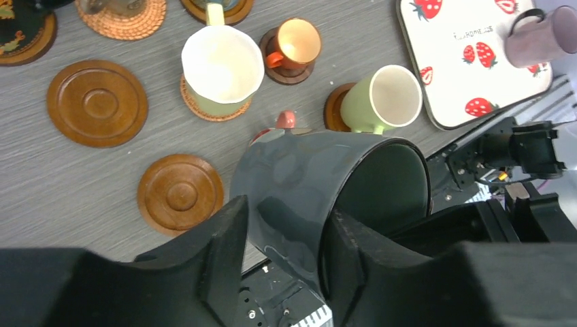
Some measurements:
farther of the bench at pixel 62,184 and the cream mug at pixel 222,66: the bench
farther from viewpoint the brown coaster at pixel 333,109 vs the small orange cup at pixel 294,42: the brown coaster
measured depth of the pale green mug at pixel 381,99: 17 inches
straight-line distance the strawberry tray at pixel 446,88 to the dark mug at pixel 300,178: 21 inches
the mauve mug at pixel 541,37 distance from viewpoint: 21 inches
the dark mug at pixel 300,178 or the strawberry tray at pixel 446,88 farther away: the strawberry tray
line length the spot at 344,49 to the mauve mug at pixel 541,37: 15 inches
distance from camera to the spot at 248,116: 17 inches
